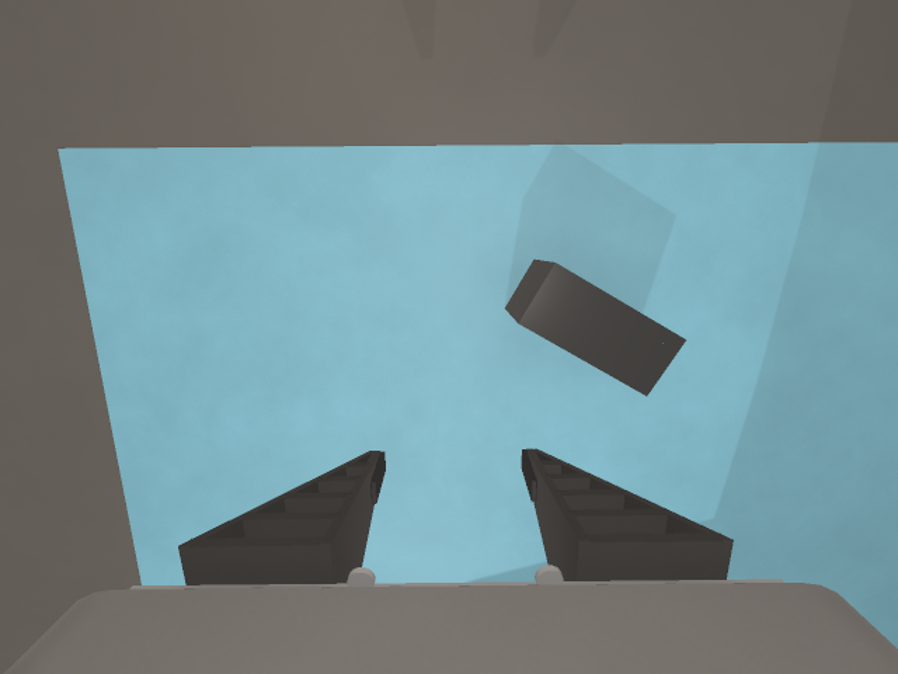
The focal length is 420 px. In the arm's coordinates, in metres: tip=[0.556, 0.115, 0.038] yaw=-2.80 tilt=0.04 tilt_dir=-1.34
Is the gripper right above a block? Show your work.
Block: pixel (594, 326)
Going straight down, the gripper lands at: (451, 357)
Offset right in the picture ≈ 0.071 m
Offset up in the picture ≈ 0.029 m
Picture right, in the arm's axes = (cos(yaw), sin(yaw)) = (cos(-2.80), sin(-2.80)) = (-0.942, -0.335)
Picture up, in the arm's axes = (-sin(yaw), cos(yaw)) = (0.335, -0.942)
Move = offset right × picture right + offset up × picture up = 0.071 × (-0.942, -0.335) + 0.029 × (0.335, -0.942) = (-0.057, -0.051) m
Goal = tip + move = (0.556, 0.115) + (-0.057, -0.051) = (0.499, 0.064) m
Length of the move = √((-0.057)² + (-0.051)²) = 0.076 m
Lined up (within 0.02 m)? 0.076 ≥ 0.02, so no
